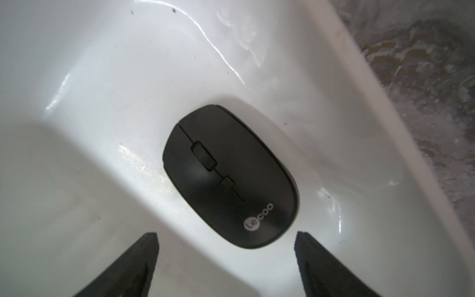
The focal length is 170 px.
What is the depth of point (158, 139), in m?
0.12
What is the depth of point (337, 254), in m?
0.15
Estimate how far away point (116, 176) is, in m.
0.12
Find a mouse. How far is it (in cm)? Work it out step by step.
Pixel: (226, 173)
Edges: (179, 121), (281, 234)
Size in pixels = sqrt((281 - 179)^2 + (234 - 121)^2) = 152 px
Actual size: about 9.2 cm
Distance from the camera = focal length * actual size / size in pixels = 170 * 9.2 / 152 = 10.3 cm
